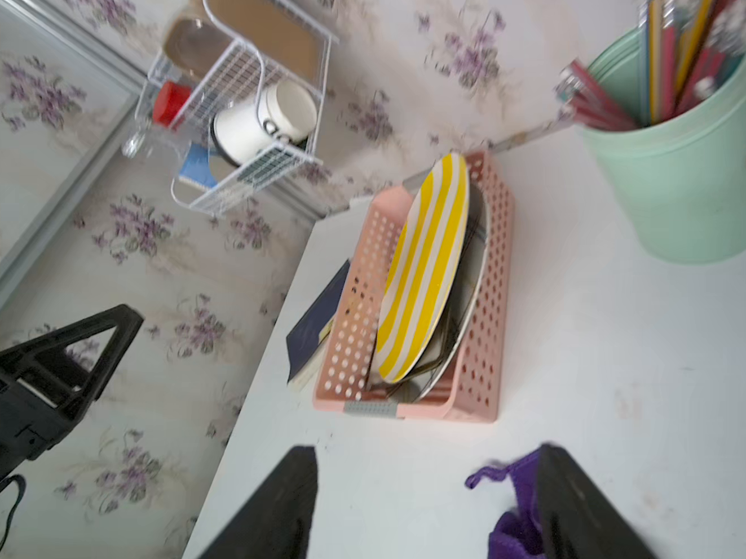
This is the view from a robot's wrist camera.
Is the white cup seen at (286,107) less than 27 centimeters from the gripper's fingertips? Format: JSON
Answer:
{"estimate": false}
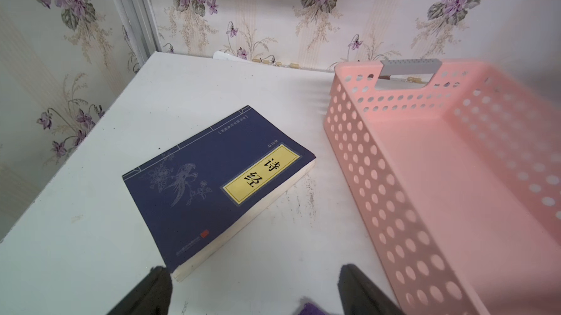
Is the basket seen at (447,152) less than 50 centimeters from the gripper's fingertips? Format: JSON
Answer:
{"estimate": true}
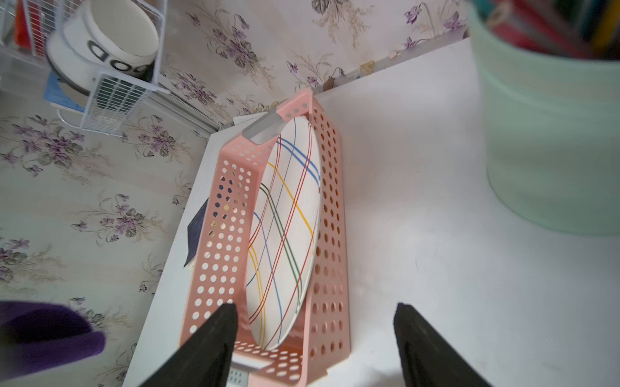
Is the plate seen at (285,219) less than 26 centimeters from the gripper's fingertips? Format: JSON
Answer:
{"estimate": true}
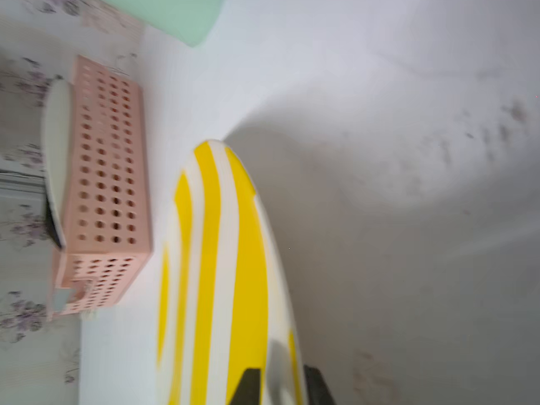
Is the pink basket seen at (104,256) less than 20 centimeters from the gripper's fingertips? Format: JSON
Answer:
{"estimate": false}
